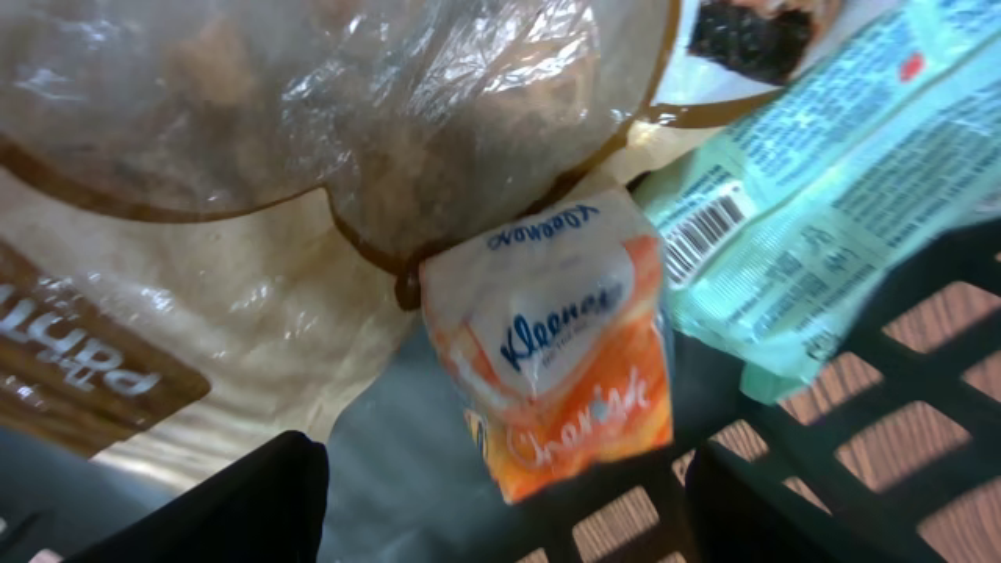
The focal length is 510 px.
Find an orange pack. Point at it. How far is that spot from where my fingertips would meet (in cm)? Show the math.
Where the fingertips would meet: pixel (496, 463), depth ≈ 9.5 cm
Orange pack: pixel (543, 319), depth ≈ 10.1 cm
Forward = object depth - fingertip depth = 10.1 - 9.5 = 0.6 cm
Right of the fingertips ≈ 0.9 cm
Down from the fingertips ≈ -2.6 cm
Total distance = √(forward² + right² + down²) = √(0.6² + 0.9² + (-2.6)²) = 2.8 cm
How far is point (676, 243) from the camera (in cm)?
12.8
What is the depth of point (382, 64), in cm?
9.7
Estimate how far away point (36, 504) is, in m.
0.137
